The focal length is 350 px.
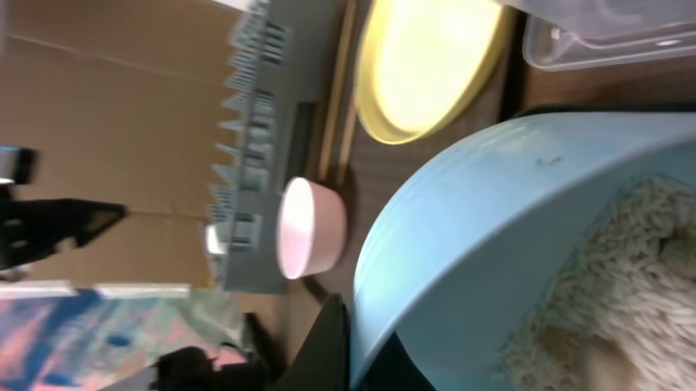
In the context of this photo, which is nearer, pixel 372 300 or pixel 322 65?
pixel 372 300

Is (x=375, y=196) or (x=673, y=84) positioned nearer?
(x=673, y=84)

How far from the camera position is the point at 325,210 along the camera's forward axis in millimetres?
381

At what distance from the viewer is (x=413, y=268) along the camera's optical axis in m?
0.069

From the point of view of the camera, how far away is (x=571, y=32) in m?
0.184

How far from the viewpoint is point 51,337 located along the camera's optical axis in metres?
0.924

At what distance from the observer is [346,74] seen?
443mm

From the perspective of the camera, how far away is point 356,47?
42.9cm

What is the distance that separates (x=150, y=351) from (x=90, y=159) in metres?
0.564

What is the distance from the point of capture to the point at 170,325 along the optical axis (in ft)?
3.373

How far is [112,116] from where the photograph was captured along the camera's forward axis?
90.3 centimetres

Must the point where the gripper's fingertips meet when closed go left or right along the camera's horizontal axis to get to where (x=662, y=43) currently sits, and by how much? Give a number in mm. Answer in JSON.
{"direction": "right", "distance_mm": 136}

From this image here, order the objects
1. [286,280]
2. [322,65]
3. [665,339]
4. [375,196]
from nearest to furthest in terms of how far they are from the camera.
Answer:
[665,339], [375,196], [322,65], [286,280]

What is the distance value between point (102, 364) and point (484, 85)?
1.194m

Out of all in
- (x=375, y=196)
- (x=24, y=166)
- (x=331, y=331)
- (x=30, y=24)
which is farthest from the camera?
(x=30, y=24)

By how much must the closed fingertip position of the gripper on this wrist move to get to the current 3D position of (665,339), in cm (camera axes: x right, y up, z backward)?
(12.0, -2.0, -3.6)

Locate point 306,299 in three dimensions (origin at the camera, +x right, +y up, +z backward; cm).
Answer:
(-5.3, -14.5, -48.6)

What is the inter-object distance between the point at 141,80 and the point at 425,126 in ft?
2.960

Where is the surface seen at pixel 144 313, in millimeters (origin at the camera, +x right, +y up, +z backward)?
(-574, -342, -1001)

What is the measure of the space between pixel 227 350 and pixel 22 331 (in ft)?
2.293

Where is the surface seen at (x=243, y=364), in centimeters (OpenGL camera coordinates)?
(-16.0, -26.8, -55.2)

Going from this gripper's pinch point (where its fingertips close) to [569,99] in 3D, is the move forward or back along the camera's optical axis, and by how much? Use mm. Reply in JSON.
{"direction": "forward", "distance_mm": 90}

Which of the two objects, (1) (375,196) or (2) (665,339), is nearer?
(2) (665,339)

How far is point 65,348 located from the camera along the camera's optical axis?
3.072ft

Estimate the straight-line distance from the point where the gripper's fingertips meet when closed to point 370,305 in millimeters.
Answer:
24

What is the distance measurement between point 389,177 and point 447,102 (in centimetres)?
9.0

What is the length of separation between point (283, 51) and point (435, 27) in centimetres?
28.2
